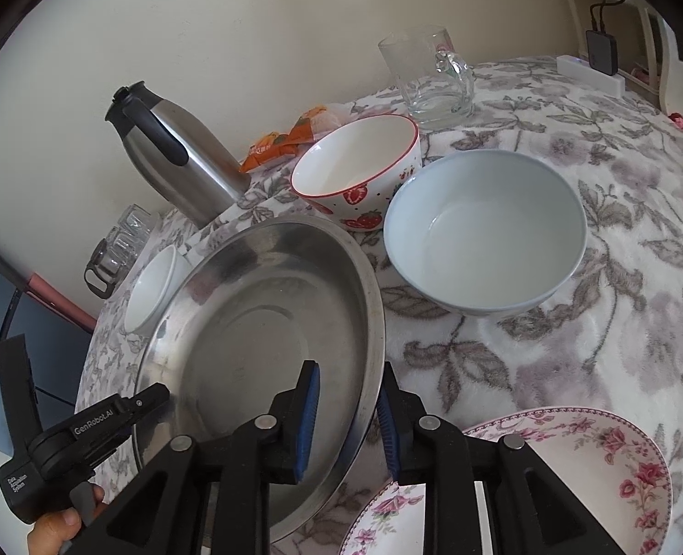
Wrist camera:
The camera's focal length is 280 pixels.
<question>Which is nearest the camera out of the wide steel plate located at column 255, row 329 and pixel column 543, row 231? Tell me briefly.</question>
<answer>Pixel column 543, row 231 is nearer the lens.</answer>
<question>If you stretched a string from the wide steel plate located at column 255, row 329 straight to pixel column 475, row 461, how long would it be, in metres? Tell me briefly.</question>
<answer>About 0.172 meters, straight-line.</answer>
<question>How far is the strawberry-pattern bowl located at column 356, row 165 from where the picture was taken, in metres? Tell me briefly.</question>
<answer>Close to 0.268 meters.</answer>
<question>If I'm looking through this camera, how far away is pixel column 240, row 296, in metres? Tell me briefly.</question>
<answer>Somewhere near 0.223 meters.</answer>
<question>The pale blue bowl located at column 484, row 229 and pixel column 475, row 461: which of them is farther from the lens? Tell me briefly.</question>
<answer>Looks like the pale blue bowl located at column 484, row 229.</answer>
<question>distance camera pixel column 172, row 231
(Unit: metres) Tell me briefly.</question>
<answer>That's 0.522 meters.</answer>
<question>Please determine how far apart the pale blue bowl located at column 484, row 229 and the strawberry-pattern bowl located at column 356, row 165 are. (Unit: metres) Tell me briefly.</question>
<answer>Roughly 0.155 meters.</answer>
<question>How far would I have to move to get from pixel column 543, row 231 to pixel column 266, row 258 in a straight line, in metres? Tell me briefly.</question>
<answer>Just about 0.196 meters.</answer>
